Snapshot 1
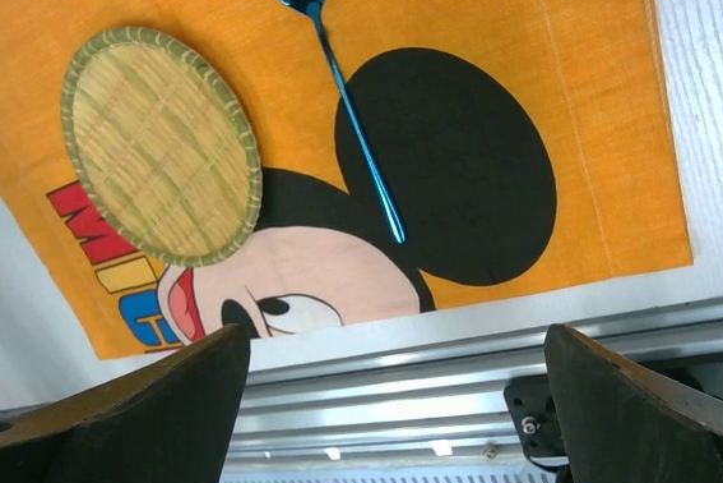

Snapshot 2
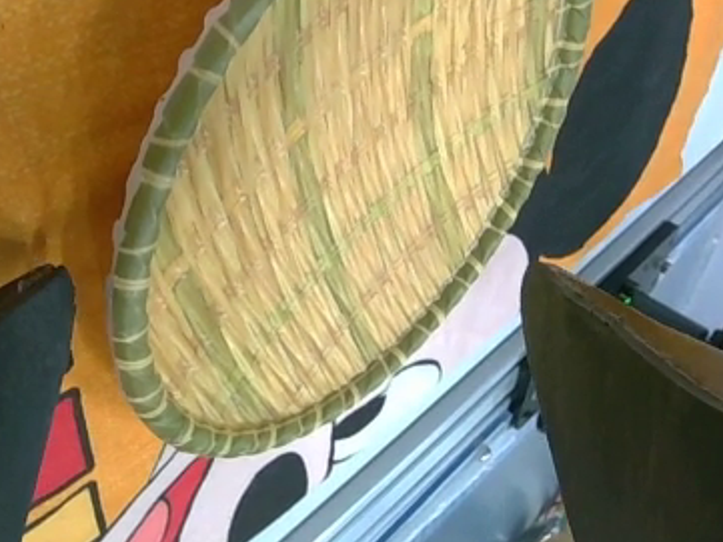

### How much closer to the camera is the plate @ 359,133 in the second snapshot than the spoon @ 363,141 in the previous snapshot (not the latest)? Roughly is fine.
12 centimetres

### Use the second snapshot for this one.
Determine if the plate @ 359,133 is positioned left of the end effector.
no

